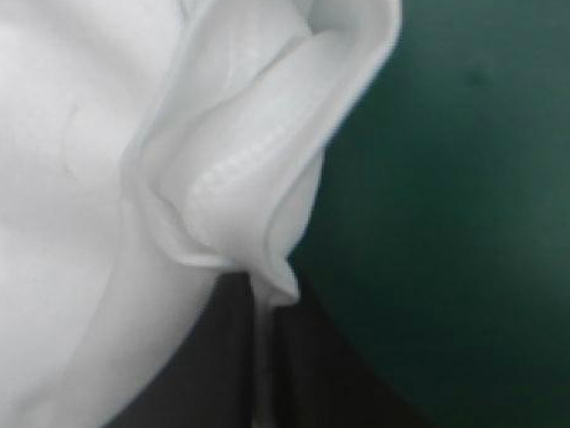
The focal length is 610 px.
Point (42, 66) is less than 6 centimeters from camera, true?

no

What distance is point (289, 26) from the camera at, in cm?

The depth is 11.8 centimeters.

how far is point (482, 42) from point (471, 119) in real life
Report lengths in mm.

Around 13 millimeters.

